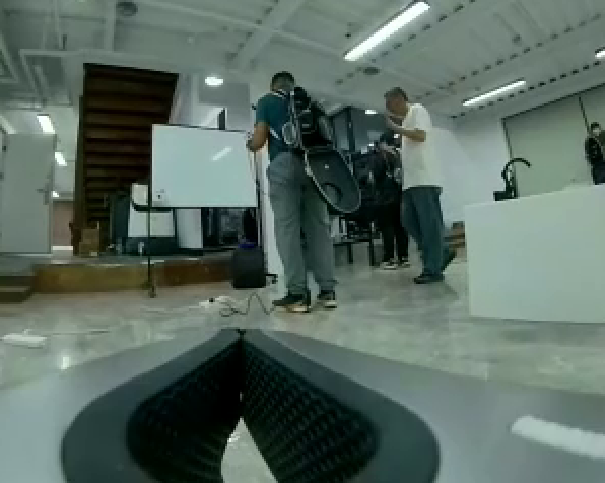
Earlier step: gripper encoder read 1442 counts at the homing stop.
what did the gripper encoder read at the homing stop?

1442 counts

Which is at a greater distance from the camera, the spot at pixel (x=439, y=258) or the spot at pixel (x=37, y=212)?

the spot at pixel (x=37, y=212)

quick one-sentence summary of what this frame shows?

A wrist or gripper camera looks past dark textured gripper fingers into a large indoor room where a few people stand near a board on a stand, with a staircase behind and a white counter to the right.

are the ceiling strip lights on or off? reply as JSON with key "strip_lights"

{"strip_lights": "on"}

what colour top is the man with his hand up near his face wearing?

His top is white.

